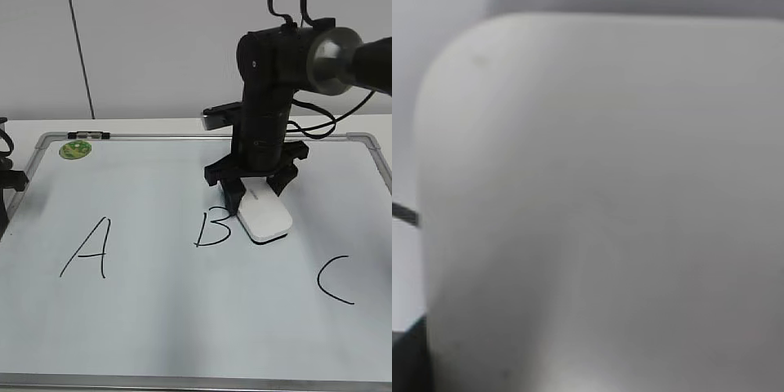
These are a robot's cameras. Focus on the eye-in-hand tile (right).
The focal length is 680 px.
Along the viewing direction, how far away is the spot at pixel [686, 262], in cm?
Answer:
9 cm
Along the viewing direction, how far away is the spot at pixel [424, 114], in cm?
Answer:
9 cm
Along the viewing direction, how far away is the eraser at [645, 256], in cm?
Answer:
9 cm
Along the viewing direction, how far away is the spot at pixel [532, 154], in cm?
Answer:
9 cm
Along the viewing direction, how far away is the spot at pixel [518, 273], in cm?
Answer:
9 cm
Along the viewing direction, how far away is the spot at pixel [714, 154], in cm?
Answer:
9 cm
